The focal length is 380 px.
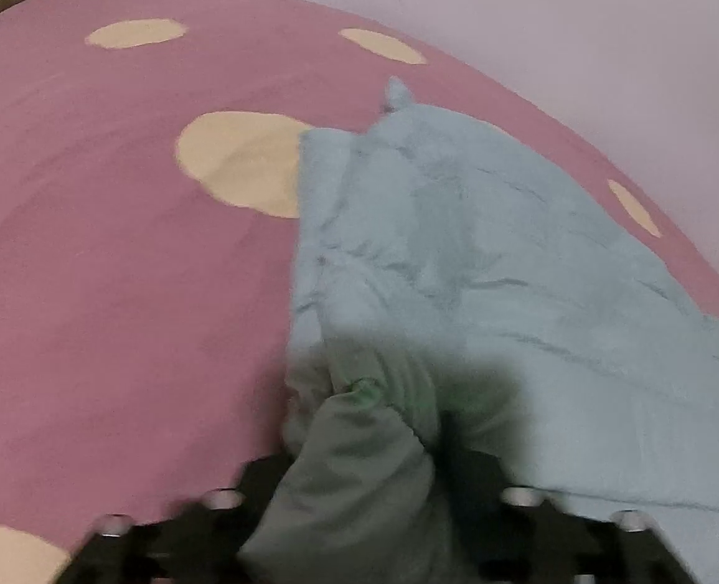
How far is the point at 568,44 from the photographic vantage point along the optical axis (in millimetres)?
423

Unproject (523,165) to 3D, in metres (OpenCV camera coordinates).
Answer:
(0.117, -0.095, 0.251)

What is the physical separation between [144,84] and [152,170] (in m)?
0.11

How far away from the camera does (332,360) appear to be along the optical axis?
0.11 metres

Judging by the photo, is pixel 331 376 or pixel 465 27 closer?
pixel 331 376

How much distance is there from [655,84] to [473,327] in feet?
1.93

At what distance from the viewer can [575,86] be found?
46.2 centimetres

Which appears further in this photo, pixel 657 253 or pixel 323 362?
pixel 657 253

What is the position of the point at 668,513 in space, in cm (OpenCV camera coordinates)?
(15.9, 10.9, 12.4)

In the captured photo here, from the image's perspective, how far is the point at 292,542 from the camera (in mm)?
66

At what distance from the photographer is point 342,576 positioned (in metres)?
0.07

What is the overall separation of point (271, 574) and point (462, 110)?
39.0 cm

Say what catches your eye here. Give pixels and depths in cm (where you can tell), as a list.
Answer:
- pink bed sheet (56, 287): 11.2 cm
- light blue puffer jacket (493, 287): 17.1 cm
- pale wall (555, 8)

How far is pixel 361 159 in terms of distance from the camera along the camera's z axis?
0.20 meters

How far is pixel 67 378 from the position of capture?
0.10m

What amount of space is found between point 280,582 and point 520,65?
63.6cm

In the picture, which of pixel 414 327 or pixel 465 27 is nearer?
pixel 414 327

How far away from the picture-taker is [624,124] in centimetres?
46.4
